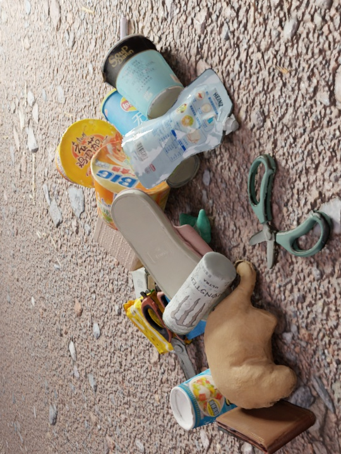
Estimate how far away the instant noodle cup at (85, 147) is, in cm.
118.4
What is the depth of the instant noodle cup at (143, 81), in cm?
96.3
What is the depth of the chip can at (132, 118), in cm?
99.9
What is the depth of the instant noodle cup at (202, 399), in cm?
95.3
